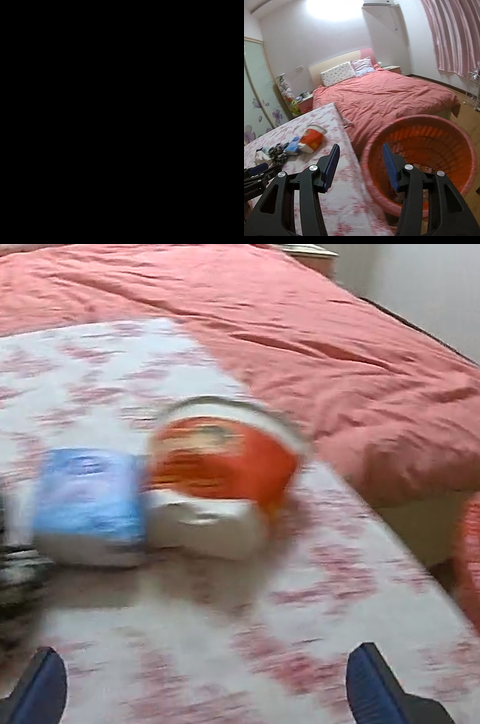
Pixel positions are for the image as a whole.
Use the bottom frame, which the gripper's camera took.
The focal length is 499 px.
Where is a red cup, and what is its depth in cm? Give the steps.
Position in the image: (224, 468)
Opposite edges: (144, 465), (289, 489)
Size in the image = sqrt((289 - 144)^2 + (489 - 465)^2) = 147 px
Actual size ≈ 7.3 cm
Distance = focal length * actual size / size in the image = 499 * 7.3 / 147 = 24.8 cm
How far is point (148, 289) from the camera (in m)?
1.35
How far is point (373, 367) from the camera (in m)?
1.06
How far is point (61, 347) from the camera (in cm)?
39.8
